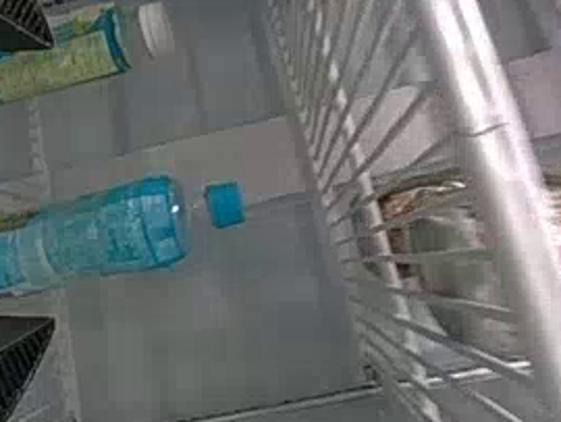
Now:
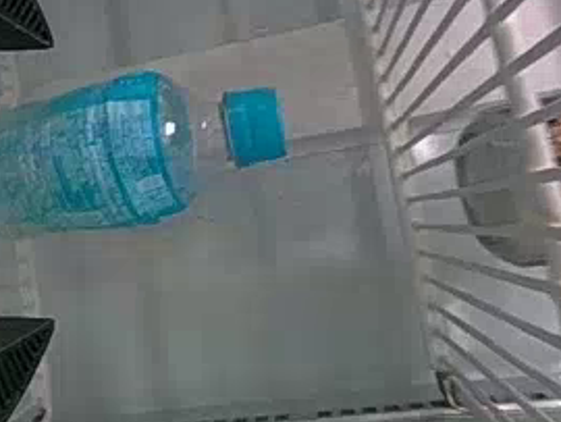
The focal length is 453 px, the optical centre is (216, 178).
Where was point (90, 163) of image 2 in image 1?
[131, 232]
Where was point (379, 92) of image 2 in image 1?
[313, 167]
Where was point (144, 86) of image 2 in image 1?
[161, 186]
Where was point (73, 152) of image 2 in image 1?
[121, 226]
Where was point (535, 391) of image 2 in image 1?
[432, 373]
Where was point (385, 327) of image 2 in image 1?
[330, 337]
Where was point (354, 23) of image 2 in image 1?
[293, 119]
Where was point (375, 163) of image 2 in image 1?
[315, 216]
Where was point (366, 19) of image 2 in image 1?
[300, 118]
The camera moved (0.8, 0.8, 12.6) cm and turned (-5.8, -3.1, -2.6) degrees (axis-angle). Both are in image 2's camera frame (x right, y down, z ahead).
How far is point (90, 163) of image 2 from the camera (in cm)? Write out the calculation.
In image 1: (131, 232)
Lens distortion: small
With the camera's turn undone = (131, 232) rotated by (5.8, 3.1, 2.6) degrees = (155, 182)
Disparity in x = 155 − 90 = 65 px
Pixels from centre = 155 − 216 = -61 px
Depth = (focal length × move right − pixels from centre × move ahead) / disparity = (453 × 0.8 − (-61) × 12.6) / 65 = (362.4 − (-768.6)) / 65 = 1131 / 65 = 17.4 cm
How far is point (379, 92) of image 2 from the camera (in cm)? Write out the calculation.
In image 1: (313, 167)
Lens distortion: small
With the camera's turn undone = (313, 167) rotated by (5.8, 3.1, 2.6) degrees = (341, 125)
Disparity in x = 341 − 379 = -38 px
Pixels from centre = 341 − 216 = 125 px
Depth = (focal length × move right − pixels from centre × move ahead) / disparity = (453 × 0.8 − 125 × 12.6) / (-38) = (362.4 − 1575) / (-38) = -1212.6 / (-38) = 31.9 cm
